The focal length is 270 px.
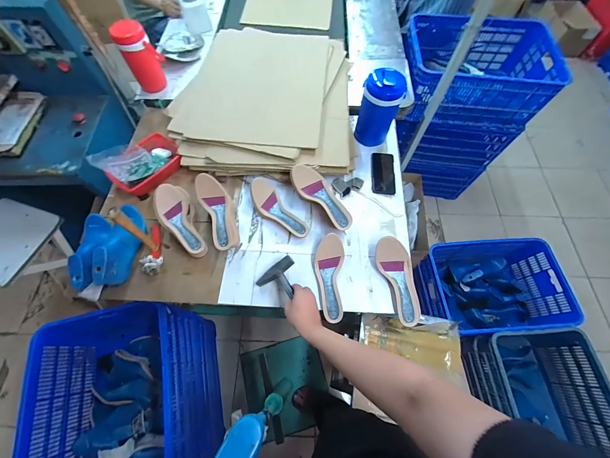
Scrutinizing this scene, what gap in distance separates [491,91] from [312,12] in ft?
3.304

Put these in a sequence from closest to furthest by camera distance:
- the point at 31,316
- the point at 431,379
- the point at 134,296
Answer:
the point at 431,379
the point at 134,296
the point at 31,316

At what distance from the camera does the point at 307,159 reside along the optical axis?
887mm

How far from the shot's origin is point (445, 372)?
766mm

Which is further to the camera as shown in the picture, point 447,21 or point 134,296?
point 447,21

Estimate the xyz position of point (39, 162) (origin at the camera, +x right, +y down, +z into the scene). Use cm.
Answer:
(-89.6, -22.4, 89.9)

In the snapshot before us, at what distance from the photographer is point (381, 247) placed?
0.769 m

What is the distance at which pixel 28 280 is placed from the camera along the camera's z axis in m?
1.691

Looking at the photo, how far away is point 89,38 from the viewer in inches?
35.49

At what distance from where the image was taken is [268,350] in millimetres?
1373

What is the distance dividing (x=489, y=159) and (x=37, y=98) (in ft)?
6.986

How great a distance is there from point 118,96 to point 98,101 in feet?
0.228

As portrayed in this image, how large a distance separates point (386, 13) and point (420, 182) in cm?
92.2

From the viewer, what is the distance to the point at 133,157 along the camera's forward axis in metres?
0.779

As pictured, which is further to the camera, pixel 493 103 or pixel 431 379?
pixel 493 103

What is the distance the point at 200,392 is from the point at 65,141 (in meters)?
1.071

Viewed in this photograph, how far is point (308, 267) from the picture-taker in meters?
0.793

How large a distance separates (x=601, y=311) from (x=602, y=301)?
0.204 feet

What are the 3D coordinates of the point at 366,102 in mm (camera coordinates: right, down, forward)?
(204, -420, 885)

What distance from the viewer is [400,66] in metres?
1.217

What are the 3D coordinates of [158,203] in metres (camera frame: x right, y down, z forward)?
(-0.430, -0.076, 0.783)

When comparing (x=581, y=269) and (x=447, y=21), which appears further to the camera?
(x=581, y=269)

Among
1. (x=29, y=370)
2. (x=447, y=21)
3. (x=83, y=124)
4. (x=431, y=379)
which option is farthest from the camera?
(x=447, y=21)
